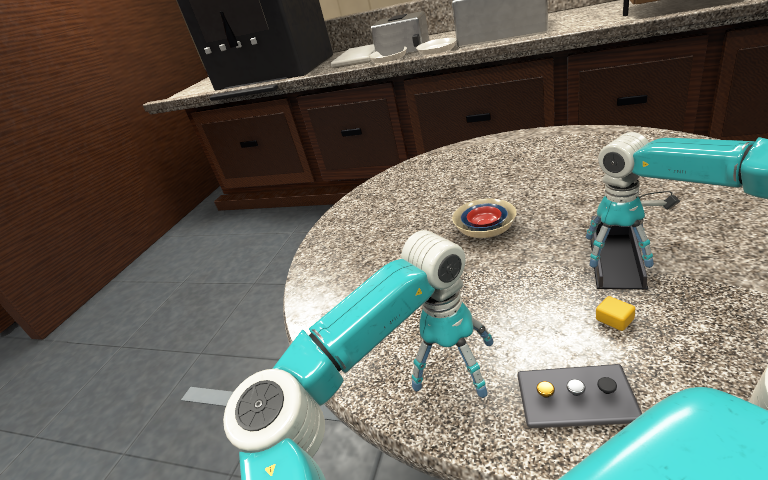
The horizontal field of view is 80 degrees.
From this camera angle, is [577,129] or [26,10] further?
[26,10]

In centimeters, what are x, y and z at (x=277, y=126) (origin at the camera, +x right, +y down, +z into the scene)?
(-81.8, -87.2, 349.2)

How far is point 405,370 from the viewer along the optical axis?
1113 mm

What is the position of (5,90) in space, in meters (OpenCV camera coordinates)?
(-2.342, -0.925, 2.812)

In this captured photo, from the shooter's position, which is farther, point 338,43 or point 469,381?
point 338,43

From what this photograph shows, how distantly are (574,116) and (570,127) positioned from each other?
89.8cm

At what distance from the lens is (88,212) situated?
329.8cm

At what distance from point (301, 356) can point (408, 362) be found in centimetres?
62.8

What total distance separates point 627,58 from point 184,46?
3690mm

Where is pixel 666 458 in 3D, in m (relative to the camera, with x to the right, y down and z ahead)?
(0.256, 0.198, 0.411)

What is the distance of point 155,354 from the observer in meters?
2.62

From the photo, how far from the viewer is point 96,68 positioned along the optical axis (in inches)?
133.08

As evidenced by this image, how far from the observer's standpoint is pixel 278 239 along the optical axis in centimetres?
342.6

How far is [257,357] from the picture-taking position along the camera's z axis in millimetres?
2409

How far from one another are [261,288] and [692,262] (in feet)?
7.80

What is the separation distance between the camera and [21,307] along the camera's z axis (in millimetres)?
2870

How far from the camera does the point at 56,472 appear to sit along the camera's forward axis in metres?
2.07

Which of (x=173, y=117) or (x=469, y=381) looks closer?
(x=469, y=381)

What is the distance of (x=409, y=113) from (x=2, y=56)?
8.445 ft

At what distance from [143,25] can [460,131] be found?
281.2 cm

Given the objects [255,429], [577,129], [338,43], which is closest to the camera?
[255,429]

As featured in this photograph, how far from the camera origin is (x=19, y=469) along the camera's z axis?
213.3 centimetres

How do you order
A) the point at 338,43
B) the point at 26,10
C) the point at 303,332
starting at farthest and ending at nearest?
the point at 338,43, the point at 26,10, the point at 303,332
